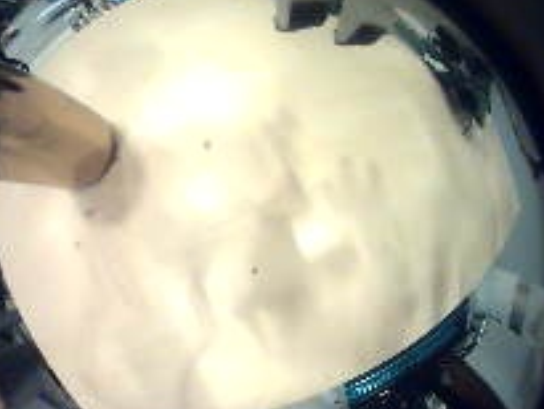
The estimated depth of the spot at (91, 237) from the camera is 0.204 metres.
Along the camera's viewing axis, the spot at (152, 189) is 0.227 metres out.
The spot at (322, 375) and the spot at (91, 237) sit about 0.386 metres from each other.
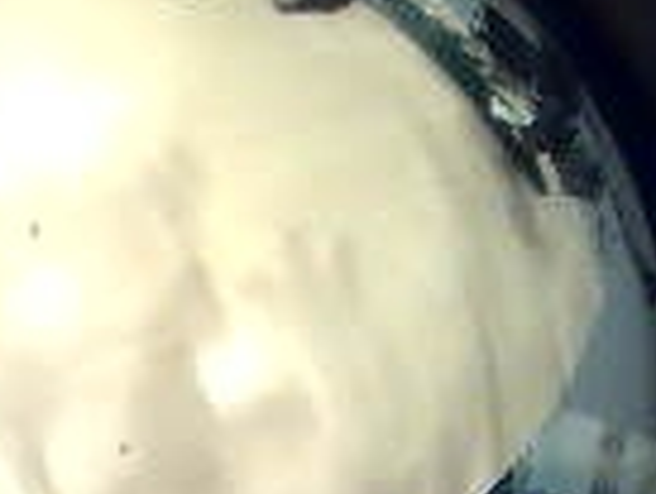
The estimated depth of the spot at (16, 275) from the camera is 0.174 metres.
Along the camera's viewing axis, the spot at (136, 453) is 0.178 metres out.
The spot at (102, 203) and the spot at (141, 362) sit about 0.105 metres from each other.
